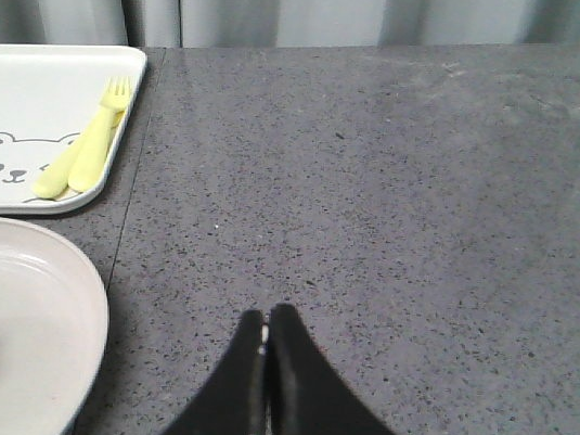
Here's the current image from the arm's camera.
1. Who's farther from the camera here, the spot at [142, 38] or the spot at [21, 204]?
the spot at [142, 38]
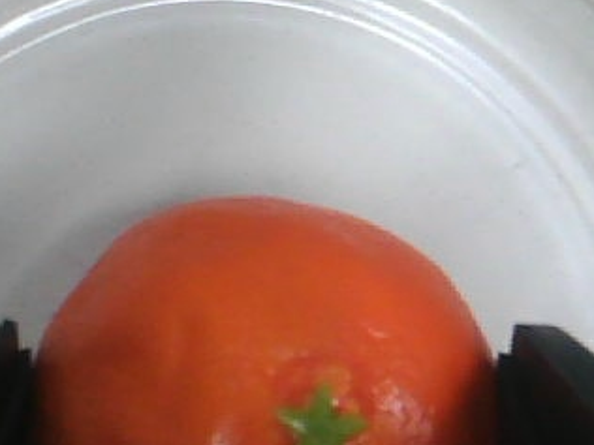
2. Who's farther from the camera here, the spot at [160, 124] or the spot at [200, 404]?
the spot at [160, 124]
